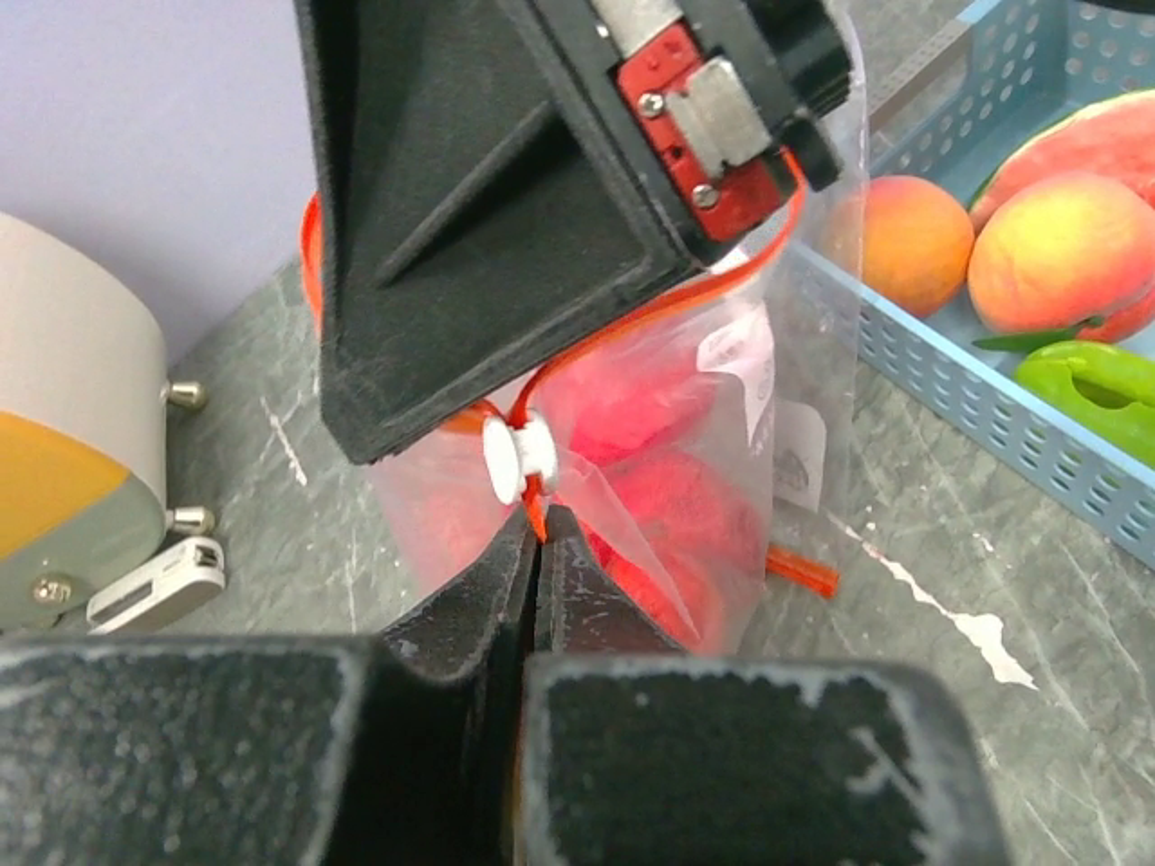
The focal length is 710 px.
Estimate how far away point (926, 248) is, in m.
0.327
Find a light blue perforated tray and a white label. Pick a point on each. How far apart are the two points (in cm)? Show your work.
Light blue perforated tray: at (1044, 58), depth ≈ 39.1 cm
White label: at (800, 428), depth ≈ 36.0 cm
Difference in the image plane ≈ 25.4 cm
Depth difference = 39.1 − 36.0 = 3.1 cm
Total distance = √(difference in the image plane² + depth difference²) = √(25.4² + 3.1²) = 25.6 cm
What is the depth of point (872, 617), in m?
0.322
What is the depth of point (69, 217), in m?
0.509
